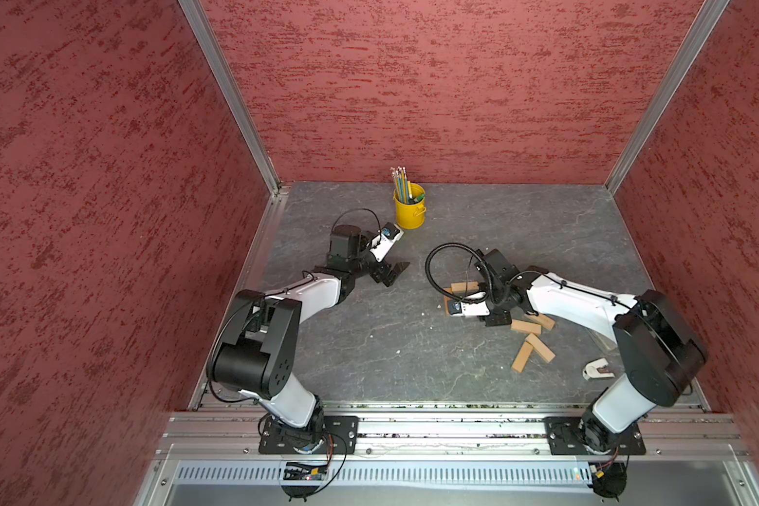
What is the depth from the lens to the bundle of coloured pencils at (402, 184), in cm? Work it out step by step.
Opposite edges: (399, 165), (406, 202)
True size ≈ 11.2 cm
Apparent size = √((406 - 399)² + (202 - 165)²) = 38 px
Focal length ≈ 350 px
Distance from the camera = focal length · true size / apparent size = 350 · 11.2 / 38 = 103.2 cm
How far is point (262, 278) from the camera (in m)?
1.002
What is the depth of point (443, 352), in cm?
87.3
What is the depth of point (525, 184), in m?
1.254
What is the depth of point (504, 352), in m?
0.877
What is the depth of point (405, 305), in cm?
95.3
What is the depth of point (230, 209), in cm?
99.7
